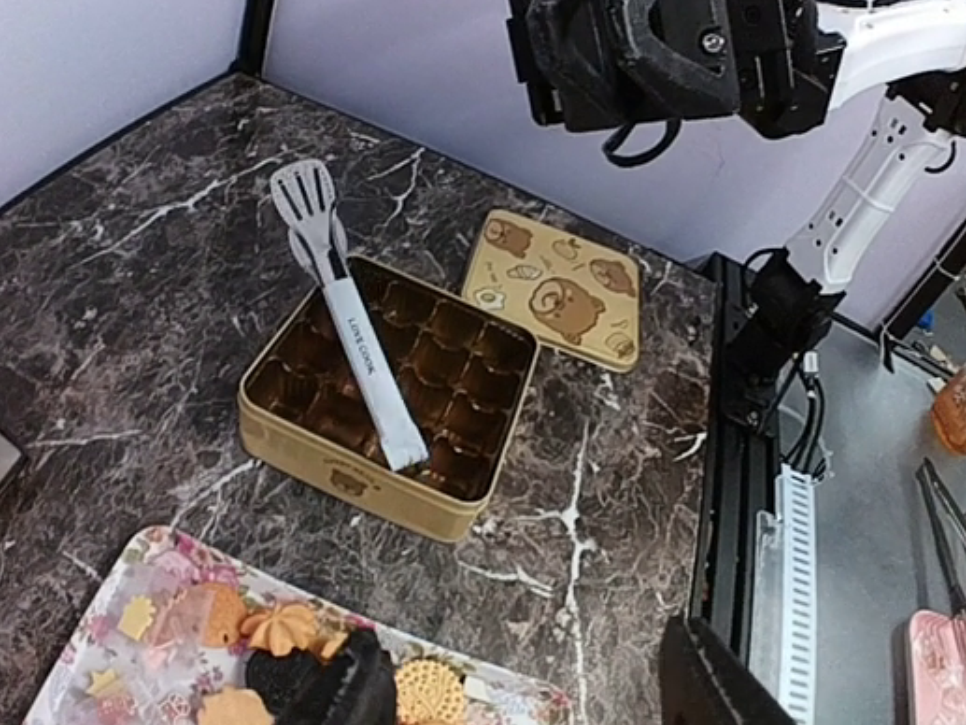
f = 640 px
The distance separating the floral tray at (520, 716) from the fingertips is 323 mm.
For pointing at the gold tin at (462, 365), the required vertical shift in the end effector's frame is down.
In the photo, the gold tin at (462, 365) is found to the left of the gripper.
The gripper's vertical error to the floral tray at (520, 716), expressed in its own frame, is 285 mm down.
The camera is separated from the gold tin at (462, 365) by 483 mm.
